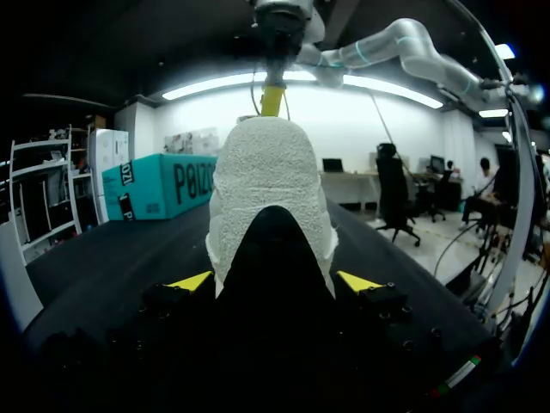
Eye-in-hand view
At what distance from the camera does the surface at 421,145 appear in m? Tell me briefly. Answer: Approximately 2.9 metres.
How far would I have to move to get from the surface at 356,156 to the surface at 239,101 in a straight line in m? Answer in a sentence. Answer: I get 2.4 metres.
Where along the depth axis is the surface at 308,84, counting from the camera in m? Tell me briefly. Answer: Around 2.8 metres.
Which one is deeper in the image, the surface at 170,217 or the surface at 220,141? Answer in a sentence. Answer: That would be the surface at 220,141.
Estimate the distance from the camera to the surface at 356,156. (Unit: m) Tell me briefly. Answer: 3.0 metres, roughly.
Guess how far the surface at 181,103 is from the lens. (Unit: m) Tell me briefly. Answer: 2.9 metres from the camera.
Depth estimate for the surface at 239,101, please. (Unit: m) Tell me briefly. Answer: Depth: 2.9 metres.
Judging from the image, how far is the surface at 220,141 from the surface at 308,84 in m? Tell me briefly. Answer: 2.0 metres or so.
